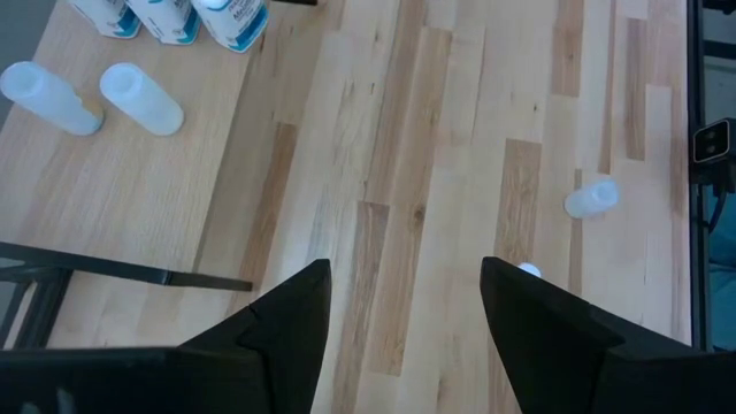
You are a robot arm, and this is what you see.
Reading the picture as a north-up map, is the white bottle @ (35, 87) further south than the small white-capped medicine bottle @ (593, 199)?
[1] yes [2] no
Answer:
[2]
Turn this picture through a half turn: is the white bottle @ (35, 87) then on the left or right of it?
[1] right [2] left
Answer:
[1]
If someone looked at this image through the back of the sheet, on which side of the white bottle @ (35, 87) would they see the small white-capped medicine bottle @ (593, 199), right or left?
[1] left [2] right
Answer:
[1]
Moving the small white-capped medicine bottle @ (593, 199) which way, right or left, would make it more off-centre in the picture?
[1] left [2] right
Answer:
[2]
